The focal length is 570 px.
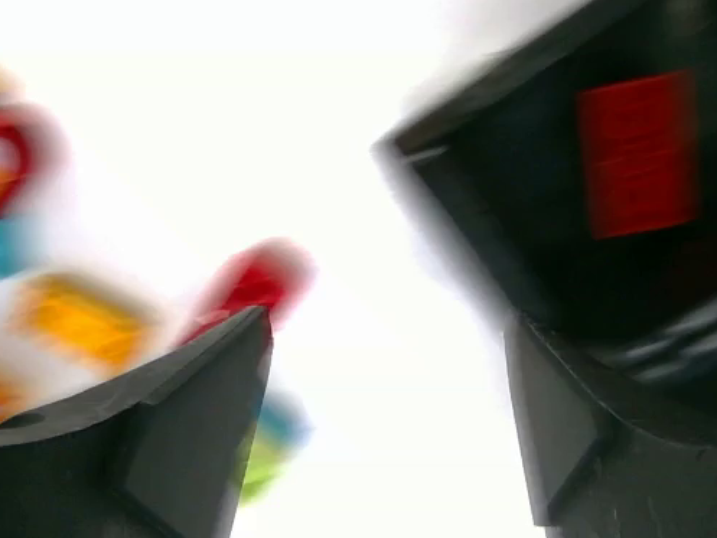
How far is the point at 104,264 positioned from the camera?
0.315 m

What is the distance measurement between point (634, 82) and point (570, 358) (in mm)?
164

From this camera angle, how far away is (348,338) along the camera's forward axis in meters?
0.306

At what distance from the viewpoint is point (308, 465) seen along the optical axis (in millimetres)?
338

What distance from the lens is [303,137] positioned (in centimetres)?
27.4

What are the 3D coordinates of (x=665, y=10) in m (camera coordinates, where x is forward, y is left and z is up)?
(0.223, -0.129, 0.109)

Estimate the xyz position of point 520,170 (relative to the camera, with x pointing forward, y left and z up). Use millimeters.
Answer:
(255, -75, 45)

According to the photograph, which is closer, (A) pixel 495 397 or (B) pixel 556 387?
(B) pixel 556 387

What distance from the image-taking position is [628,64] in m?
0.232

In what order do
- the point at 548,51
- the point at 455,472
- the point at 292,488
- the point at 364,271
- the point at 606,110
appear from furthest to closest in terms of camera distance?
the point at 292,488
the point at 455,472
the point at 364,271
the point at 606,110
the point at 548,51

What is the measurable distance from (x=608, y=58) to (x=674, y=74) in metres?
0.030

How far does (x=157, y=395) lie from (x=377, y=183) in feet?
0.647

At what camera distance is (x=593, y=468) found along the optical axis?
77 millimetres

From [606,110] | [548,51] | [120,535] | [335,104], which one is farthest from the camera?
[335,104]

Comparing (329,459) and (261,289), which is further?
(329,459)

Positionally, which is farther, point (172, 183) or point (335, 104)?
point (172, 183)

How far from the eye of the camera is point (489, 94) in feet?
0.592

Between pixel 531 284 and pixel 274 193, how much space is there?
0.133 m

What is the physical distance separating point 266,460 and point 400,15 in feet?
0.737

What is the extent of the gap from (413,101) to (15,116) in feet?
0.605

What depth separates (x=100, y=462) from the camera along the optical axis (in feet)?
0.243

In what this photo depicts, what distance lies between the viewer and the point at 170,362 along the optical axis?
108 mm

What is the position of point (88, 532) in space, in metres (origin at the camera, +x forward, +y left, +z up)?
(0.072, 0.033, -0.032)
